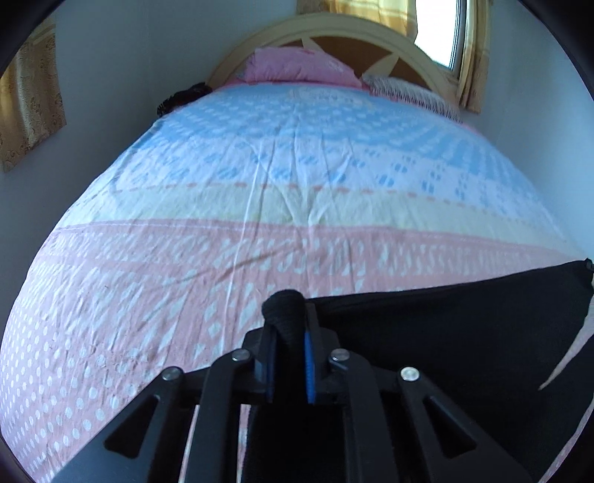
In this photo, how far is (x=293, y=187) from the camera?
0.26 meters

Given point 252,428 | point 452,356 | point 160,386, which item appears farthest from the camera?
point 452,356

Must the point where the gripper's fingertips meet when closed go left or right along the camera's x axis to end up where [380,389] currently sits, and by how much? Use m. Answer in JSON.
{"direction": "right", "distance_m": 0.030}

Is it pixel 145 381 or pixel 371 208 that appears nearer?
pixel 145 381

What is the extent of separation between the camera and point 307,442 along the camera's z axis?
0.265 feet

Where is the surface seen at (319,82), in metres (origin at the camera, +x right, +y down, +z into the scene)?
(0.141, -0.846, 0.882)

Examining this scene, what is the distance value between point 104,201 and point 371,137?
0.49 meters

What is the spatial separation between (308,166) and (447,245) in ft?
0.68

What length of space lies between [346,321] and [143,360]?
0.457 feet

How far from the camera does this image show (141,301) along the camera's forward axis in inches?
6.03

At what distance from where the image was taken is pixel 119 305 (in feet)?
0.48

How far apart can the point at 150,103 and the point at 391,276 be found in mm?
1935

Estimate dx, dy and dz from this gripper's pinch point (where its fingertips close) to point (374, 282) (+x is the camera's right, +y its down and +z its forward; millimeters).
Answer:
(70, -11, 51)

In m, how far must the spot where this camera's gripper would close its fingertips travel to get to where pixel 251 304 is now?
0.04

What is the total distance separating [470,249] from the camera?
0.21 meters

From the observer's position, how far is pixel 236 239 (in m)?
0.20

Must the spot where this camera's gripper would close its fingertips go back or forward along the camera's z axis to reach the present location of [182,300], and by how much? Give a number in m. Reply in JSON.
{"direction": "forward", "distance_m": 0.028}

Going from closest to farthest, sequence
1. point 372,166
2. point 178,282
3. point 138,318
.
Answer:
point 138,318, point 178,282, point 372,166

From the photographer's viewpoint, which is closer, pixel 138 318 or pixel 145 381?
pixel 145 381

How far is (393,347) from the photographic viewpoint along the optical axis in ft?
0.37

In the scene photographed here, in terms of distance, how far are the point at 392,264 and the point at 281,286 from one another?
104mm

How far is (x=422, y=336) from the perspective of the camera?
117 millimetres

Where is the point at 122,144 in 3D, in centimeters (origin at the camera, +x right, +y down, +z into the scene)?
(-107.6, -70.4, 103.0)

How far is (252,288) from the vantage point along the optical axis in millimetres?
172

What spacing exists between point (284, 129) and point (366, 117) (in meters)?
0.29

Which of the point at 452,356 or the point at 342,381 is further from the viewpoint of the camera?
the point at 452,356

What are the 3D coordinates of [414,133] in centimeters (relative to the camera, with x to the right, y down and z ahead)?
(34.0, -33.3, 49.6)
